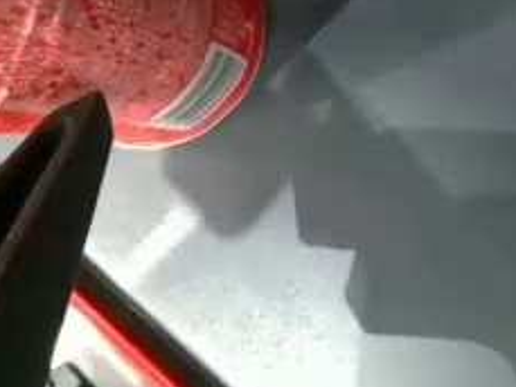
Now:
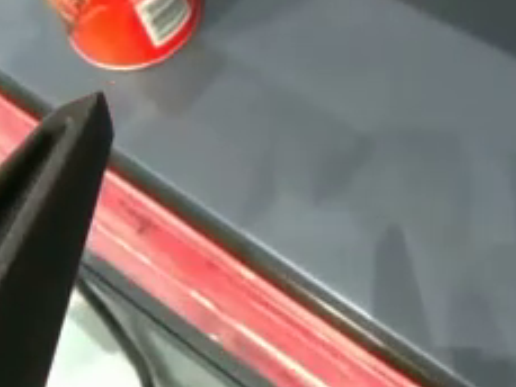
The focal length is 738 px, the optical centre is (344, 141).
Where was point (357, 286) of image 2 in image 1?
out of view
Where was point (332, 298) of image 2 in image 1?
out of view
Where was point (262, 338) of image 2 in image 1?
out of view
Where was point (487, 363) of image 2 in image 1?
out of view
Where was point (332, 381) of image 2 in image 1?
out of view
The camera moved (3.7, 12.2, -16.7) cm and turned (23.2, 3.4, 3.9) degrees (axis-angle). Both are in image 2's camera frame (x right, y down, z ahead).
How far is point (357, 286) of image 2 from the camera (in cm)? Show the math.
Match in image 1: out of view, so can't triangulate
Estimated depth ≈ 31.0 cm
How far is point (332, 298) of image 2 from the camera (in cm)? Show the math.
Match in image 1: out of view, so can't triangulate
Estimated depth ≈ 30.9 cm
